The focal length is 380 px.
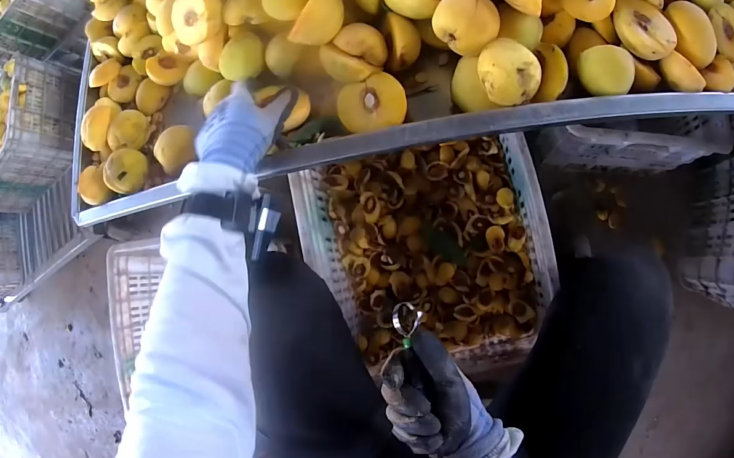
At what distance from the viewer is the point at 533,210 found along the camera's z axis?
48.6 centimetres

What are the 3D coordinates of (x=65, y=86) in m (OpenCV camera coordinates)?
(-0.920, -0.469, 0.841)

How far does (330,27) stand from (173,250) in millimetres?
275

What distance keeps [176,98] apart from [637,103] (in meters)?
0.604

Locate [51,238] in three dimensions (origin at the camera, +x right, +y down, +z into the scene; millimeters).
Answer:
(-1034, 24, 931)

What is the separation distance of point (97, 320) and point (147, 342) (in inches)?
45.28

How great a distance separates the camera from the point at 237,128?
326 millimetres

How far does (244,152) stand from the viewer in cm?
32.3

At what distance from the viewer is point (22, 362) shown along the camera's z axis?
1244mm

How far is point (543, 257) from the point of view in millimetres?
477

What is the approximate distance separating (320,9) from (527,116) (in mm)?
227

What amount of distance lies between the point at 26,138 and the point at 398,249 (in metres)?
1.013

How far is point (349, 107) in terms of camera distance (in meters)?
0.383

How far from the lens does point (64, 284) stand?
3.606 feet

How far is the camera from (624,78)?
294mm

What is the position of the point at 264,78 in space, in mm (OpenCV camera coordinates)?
(-127, -196, 450)

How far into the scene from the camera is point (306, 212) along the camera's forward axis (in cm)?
57.3
